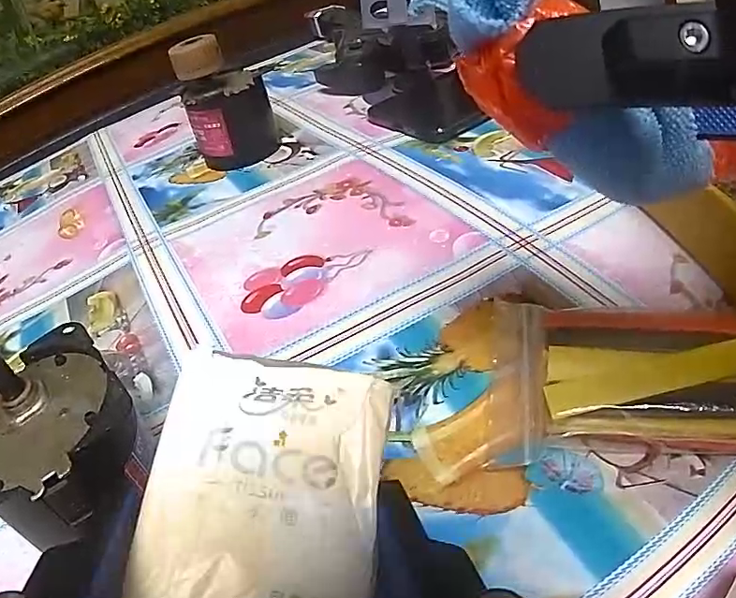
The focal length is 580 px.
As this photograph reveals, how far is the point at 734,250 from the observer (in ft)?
0.649

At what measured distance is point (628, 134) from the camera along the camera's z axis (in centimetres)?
11.4

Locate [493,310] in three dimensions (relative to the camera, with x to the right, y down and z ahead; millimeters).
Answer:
(52, 4, 233)

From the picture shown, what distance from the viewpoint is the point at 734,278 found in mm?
205

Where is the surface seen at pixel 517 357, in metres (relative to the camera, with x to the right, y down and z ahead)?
(0.053, 0.020, 0.198)

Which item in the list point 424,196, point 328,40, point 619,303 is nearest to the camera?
point 619,303

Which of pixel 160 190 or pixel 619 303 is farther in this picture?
pixel 160 190

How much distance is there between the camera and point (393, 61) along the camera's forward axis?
0.454m

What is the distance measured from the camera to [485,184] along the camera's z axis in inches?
12.15

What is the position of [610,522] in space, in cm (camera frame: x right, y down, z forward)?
(7.6, 6.4, 15.4)

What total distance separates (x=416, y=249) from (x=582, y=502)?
14.5 cm

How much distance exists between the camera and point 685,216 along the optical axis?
0.746 ft

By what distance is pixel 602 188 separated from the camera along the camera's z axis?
0.129 meters

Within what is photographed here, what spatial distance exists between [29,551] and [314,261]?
0.600 ft

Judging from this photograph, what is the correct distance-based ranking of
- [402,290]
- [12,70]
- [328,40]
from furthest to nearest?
[12,70] → [328,40] → [402,290]

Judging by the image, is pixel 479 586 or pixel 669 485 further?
pixel 669 485

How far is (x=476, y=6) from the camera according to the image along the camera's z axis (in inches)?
4.39

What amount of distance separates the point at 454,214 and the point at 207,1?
1.165 meters

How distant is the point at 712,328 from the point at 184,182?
33.6 cm

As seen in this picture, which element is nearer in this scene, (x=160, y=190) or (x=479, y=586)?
(x=479, y=586)

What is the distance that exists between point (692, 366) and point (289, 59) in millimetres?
531

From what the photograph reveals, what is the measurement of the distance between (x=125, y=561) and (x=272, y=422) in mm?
41

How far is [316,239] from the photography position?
294mm
